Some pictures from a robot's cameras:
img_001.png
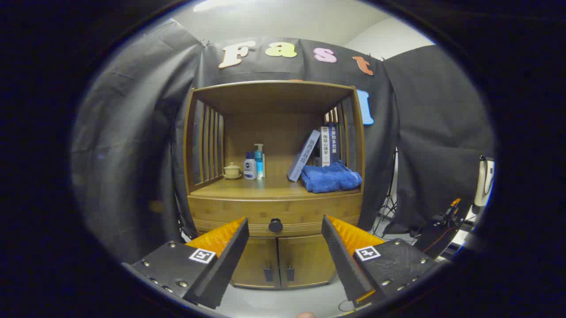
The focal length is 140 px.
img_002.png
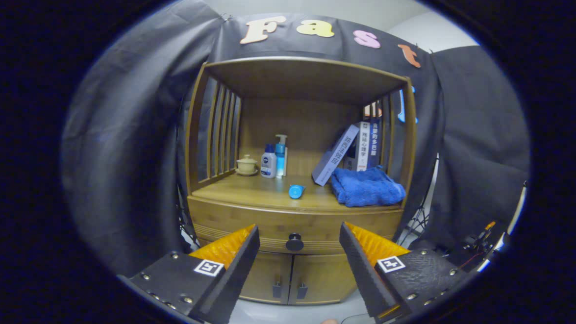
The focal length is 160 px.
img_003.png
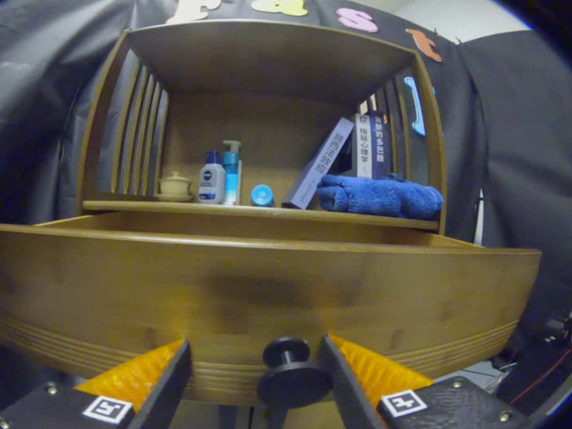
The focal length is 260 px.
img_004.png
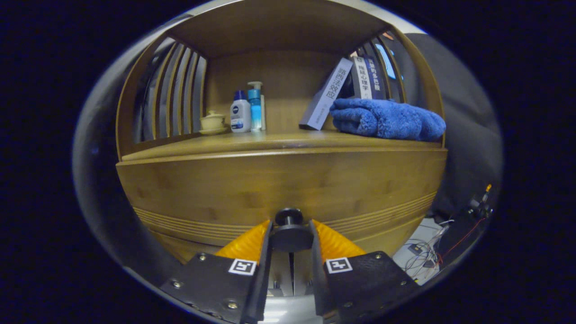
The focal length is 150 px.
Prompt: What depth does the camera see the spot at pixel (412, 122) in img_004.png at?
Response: Around 5.1 in.

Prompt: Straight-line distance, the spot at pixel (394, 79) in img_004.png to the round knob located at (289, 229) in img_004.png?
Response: Around 17.2 in.

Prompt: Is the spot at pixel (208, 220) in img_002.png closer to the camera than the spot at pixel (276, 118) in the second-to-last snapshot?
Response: Yes.

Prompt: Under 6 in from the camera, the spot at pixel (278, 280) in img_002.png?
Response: No.

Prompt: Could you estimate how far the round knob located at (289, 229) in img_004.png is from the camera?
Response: Around 4.2 in.

